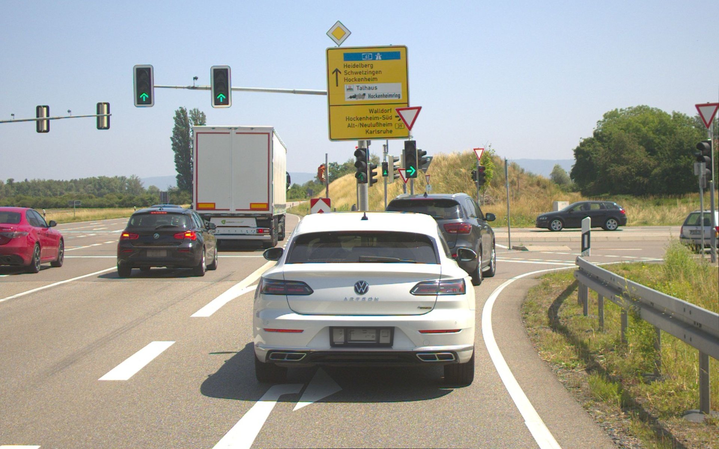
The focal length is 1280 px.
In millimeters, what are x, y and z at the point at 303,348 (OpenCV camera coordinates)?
(-397, 957, 9589)

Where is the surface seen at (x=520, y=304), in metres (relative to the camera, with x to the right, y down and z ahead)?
(2.45, 1.25, 19.20)

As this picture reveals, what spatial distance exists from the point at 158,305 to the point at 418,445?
448 inches

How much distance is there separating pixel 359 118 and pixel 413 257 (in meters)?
32.0

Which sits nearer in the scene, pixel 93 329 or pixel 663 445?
pixel 663 445

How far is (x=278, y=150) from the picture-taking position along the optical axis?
1585 inches

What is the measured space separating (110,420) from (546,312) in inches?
396

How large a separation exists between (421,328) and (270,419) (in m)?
1.32

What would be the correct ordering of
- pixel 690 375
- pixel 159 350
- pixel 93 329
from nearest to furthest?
pixel 690 375
pixel 159 350
pixel 93 329

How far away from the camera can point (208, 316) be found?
17058mm

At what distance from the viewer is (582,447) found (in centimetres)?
805

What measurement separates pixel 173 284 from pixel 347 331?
1447 cm

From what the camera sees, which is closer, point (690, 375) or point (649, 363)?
point (690, 375)

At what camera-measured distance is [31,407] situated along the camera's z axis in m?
9.58

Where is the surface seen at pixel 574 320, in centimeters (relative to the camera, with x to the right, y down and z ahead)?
(288, 133, 1700)

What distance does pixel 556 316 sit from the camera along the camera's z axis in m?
17.3

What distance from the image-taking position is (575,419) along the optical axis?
908 centimetres

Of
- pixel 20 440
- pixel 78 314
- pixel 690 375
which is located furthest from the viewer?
pixel 78 314

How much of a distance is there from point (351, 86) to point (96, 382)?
31.2 m

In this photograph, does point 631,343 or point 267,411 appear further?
point 631,343

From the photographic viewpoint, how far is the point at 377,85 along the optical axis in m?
41.5

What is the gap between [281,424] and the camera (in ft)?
29.6

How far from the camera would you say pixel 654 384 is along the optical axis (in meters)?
11.1
